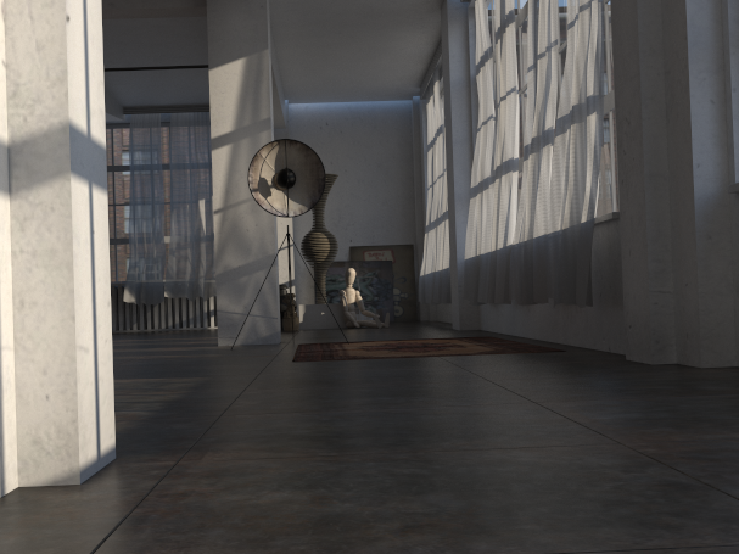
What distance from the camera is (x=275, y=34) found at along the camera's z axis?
14.3 meters

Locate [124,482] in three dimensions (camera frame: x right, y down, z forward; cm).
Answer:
(-54, 45, 236)

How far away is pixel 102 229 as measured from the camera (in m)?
2.70

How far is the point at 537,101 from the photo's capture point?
833 centimetres

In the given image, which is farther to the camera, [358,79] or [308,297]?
[308,297]

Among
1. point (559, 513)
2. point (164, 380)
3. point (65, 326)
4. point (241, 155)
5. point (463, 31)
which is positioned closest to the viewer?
point (559, 513)

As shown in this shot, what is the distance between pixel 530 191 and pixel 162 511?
6.60 m

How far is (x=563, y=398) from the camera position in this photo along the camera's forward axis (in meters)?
3.90

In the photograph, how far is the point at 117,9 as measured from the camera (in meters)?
10.6

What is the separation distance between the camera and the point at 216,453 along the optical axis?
278 cm

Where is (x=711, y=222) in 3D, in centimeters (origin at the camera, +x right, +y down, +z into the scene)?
(164, -26, 519)

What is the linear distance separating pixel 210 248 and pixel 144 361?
11.0 meters

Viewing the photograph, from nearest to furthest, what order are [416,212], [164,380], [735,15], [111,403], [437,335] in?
[111,403] < [735,15] < [164,380] < [437,335] < [416,212]

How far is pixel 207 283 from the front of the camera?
18.5 m

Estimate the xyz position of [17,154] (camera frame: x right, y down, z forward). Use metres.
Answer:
(-0.78, -0.27, 2.37)

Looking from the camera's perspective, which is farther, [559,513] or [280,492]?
[280,492]

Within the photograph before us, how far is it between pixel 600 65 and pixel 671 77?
119cm

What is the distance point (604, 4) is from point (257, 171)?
13.0 ft

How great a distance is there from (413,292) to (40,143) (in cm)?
1701

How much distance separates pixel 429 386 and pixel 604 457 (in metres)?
2.21

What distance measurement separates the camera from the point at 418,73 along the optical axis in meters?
17.1

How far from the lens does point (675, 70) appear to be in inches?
213
